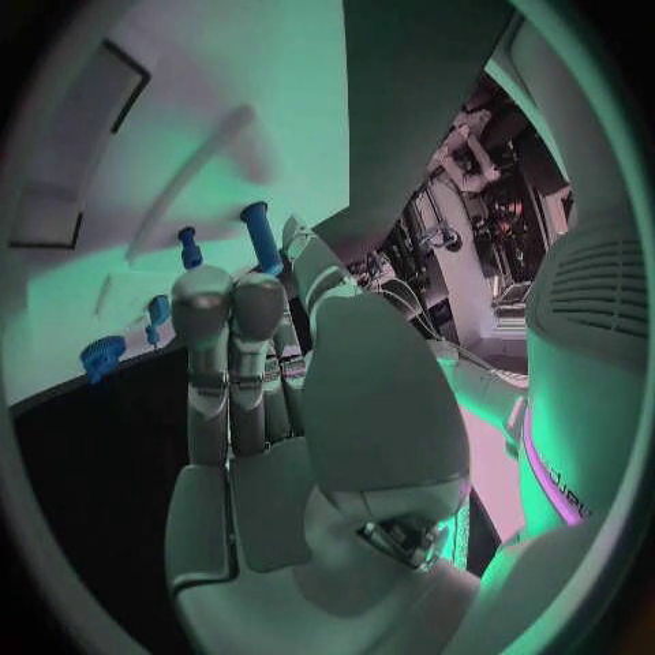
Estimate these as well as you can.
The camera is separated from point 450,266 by 2.30 m.
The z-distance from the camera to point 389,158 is 0.15 m.
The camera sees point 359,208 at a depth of 0.24 m.
